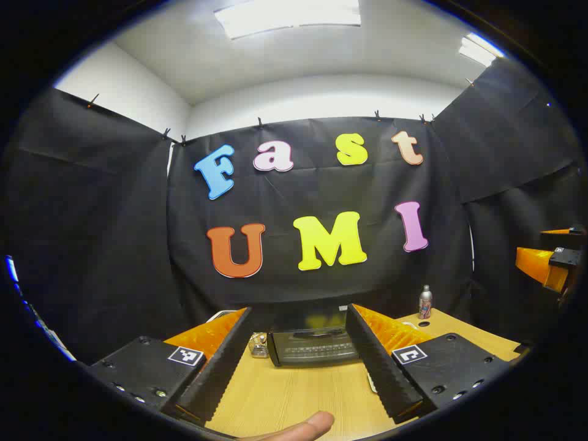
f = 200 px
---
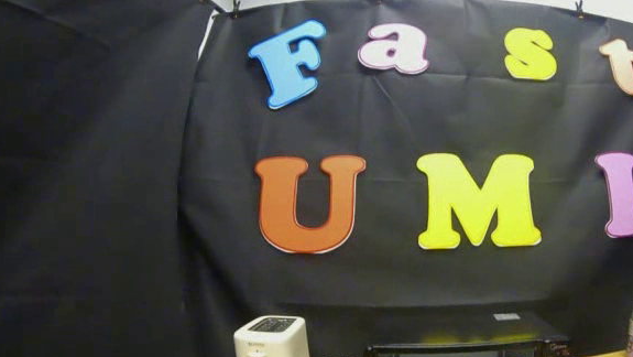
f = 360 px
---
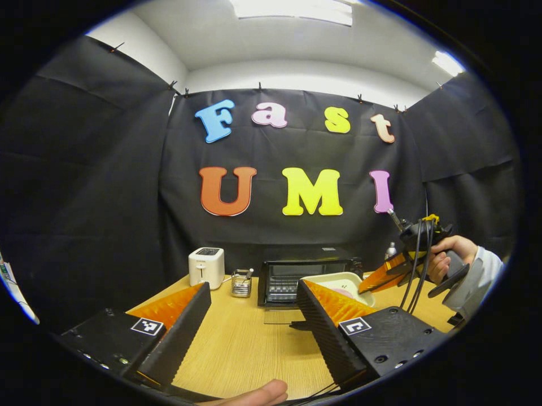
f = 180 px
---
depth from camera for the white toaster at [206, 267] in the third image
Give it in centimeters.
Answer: 58.1 cm
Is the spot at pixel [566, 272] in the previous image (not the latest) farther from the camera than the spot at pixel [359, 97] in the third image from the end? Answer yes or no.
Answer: no
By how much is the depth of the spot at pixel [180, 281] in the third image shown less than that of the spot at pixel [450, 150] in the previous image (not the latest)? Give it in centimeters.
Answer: 33.2 cm
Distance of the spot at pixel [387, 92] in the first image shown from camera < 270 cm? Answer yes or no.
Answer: yes
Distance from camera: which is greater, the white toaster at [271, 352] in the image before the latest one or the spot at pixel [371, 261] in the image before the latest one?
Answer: the spot at pixel [371, 261] in the image before the latest one
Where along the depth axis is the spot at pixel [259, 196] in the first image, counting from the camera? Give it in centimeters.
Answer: 102.0 cm
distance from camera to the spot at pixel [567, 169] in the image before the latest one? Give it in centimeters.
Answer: 80.0 cm
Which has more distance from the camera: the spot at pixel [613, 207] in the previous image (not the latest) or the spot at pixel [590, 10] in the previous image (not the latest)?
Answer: the spot at pixel [590, 10] in the previous image (not the latest)
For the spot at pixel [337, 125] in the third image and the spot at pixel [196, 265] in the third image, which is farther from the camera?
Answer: the spot at pixel [337, 125] in the third image
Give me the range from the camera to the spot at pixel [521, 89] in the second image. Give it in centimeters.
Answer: 92.9 cm
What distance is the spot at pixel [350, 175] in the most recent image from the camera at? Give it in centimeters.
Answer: 97.2 cm
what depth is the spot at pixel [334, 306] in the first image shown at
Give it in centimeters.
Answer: 82.2 cm
